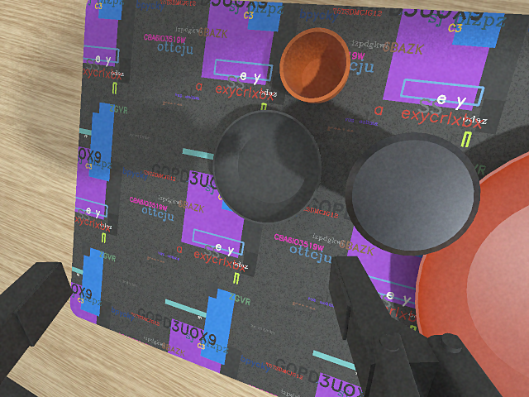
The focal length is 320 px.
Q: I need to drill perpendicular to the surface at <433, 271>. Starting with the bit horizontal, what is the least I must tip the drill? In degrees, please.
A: 54
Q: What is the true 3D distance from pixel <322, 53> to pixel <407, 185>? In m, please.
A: 0.165
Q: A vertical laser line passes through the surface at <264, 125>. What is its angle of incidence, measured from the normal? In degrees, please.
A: 40
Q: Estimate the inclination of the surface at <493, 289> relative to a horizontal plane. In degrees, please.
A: 0
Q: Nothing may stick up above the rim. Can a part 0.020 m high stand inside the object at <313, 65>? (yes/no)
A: yes
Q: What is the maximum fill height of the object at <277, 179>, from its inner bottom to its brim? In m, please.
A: 0.022
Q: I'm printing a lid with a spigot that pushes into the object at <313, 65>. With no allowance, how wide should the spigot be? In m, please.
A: 0.049
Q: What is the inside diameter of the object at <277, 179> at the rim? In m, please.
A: 0.099
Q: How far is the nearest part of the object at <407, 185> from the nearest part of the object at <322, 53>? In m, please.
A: 0.050
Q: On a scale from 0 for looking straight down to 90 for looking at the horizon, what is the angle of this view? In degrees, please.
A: 19
